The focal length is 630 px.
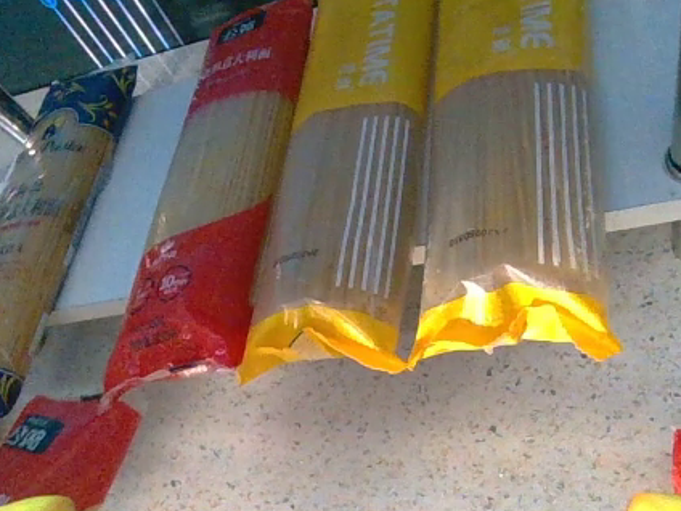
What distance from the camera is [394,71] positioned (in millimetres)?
354

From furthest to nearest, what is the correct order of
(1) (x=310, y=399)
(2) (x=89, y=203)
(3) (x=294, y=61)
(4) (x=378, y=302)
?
(2) (x=89, y=203) → (3) (x=294, y=61) → (1) (x=310, y=399) → (4) (x=378, y=302)

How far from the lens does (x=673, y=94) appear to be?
305 mm

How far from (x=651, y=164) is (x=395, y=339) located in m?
0.142

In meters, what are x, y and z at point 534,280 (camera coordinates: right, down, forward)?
(0.074, 0.010, 0.241)

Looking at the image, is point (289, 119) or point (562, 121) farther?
point (289, 119)

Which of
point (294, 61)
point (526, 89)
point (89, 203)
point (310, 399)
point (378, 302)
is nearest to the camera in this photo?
point (378, 302)

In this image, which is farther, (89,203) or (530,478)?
(89,203)

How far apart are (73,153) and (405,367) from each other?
0.307 m

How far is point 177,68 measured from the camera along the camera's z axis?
639mm

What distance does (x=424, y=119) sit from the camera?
34.0 cm

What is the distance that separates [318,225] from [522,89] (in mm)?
117

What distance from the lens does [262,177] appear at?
1.138 feet

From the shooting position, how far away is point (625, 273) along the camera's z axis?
33.2 centimetres

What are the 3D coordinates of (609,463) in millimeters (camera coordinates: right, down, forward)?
(123, 95, 281)

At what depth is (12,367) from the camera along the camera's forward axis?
356 mm

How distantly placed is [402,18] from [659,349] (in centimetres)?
23.4

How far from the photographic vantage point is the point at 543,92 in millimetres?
300

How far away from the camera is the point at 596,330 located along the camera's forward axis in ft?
0.760

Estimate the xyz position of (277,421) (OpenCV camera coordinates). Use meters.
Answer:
(-0.037, 0.097, 0.361)

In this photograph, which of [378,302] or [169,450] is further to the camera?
[169,450]

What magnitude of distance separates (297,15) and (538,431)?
305 mm

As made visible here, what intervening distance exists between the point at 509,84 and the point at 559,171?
0.061 metres
